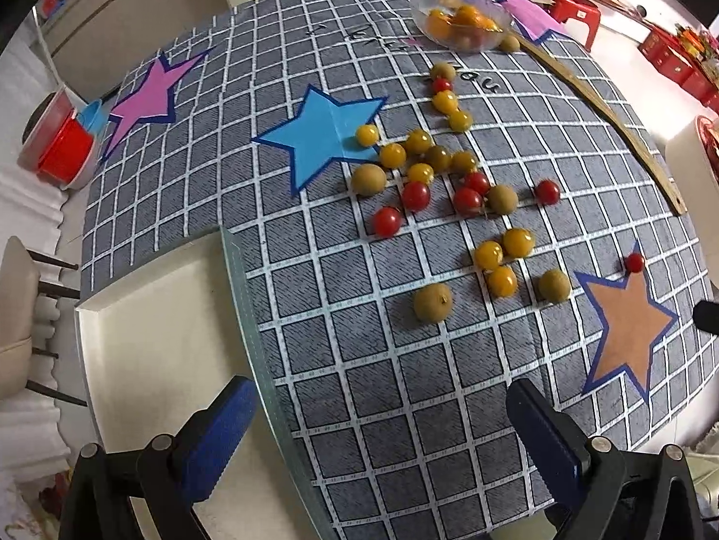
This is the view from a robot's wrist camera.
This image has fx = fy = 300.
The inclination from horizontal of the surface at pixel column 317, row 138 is 0°.
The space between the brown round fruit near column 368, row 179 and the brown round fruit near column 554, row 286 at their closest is 0.14 metres.
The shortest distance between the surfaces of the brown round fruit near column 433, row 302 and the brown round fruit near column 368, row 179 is 0.08 metres.
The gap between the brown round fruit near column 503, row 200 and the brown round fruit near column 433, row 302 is 0.07 metres.
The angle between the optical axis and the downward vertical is 14°.
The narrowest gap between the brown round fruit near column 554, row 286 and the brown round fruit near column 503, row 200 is 0.05 metres.
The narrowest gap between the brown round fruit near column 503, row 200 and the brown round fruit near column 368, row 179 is 0.08 metres.
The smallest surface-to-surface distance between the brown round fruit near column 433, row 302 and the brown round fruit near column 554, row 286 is 0.07 metres.
